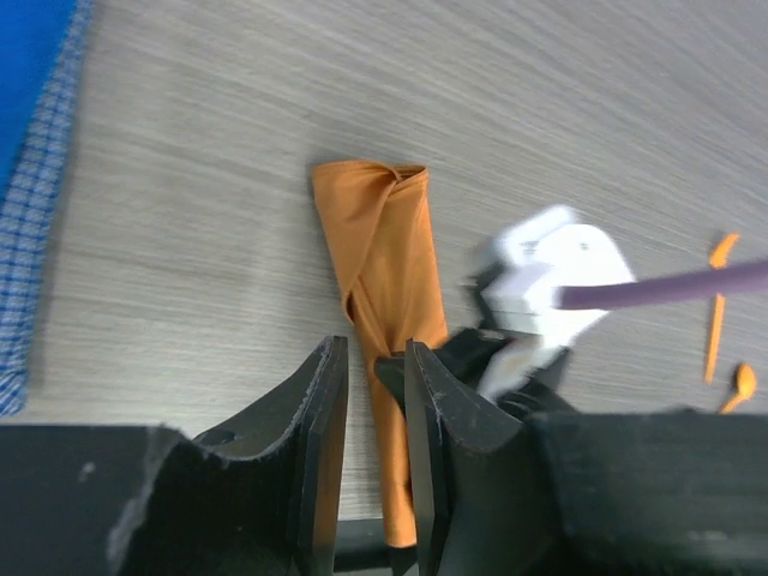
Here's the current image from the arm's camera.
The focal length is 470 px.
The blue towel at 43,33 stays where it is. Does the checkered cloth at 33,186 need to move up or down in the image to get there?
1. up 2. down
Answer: 1
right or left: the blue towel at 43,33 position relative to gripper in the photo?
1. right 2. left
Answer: 2
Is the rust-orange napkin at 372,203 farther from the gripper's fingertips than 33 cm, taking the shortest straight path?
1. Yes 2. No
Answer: 2
